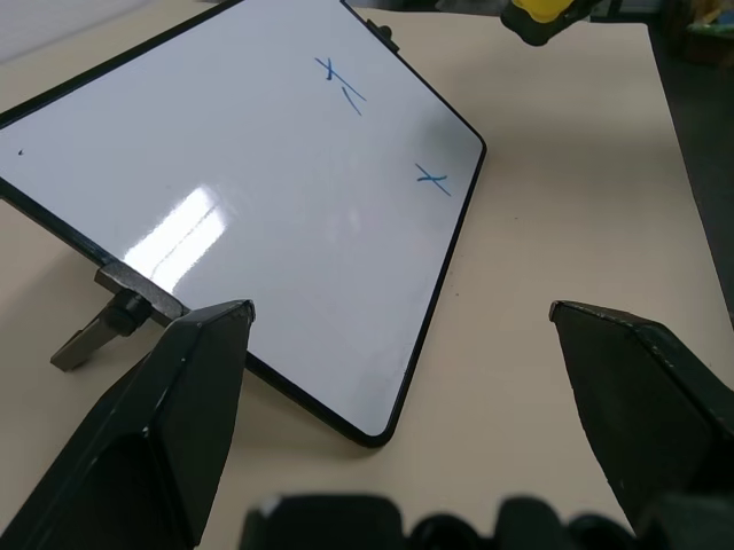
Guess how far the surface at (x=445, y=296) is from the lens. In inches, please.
10.6 inches

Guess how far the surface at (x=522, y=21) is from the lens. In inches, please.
11.6 inches

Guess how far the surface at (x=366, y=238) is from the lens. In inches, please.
9.8 inches

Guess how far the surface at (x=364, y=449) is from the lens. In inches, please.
8.1 inches

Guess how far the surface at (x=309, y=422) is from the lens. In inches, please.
8.5 inches

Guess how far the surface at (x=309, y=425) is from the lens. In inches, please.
8.4 inches

